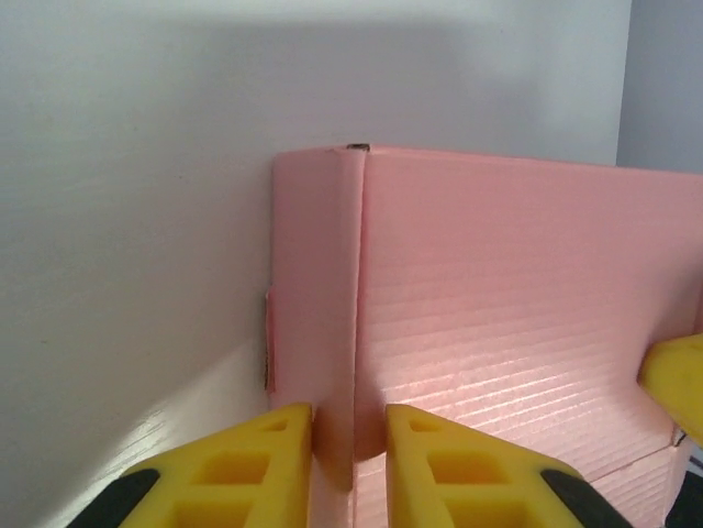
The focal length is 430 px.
[INFO] horizontal and vertical gripper correction for the box @ <516, 320>: 1.7 inches to the right / 0.2 inches up
[INFO] end effector to the box @ <516, 320> axial: 1.3 inches
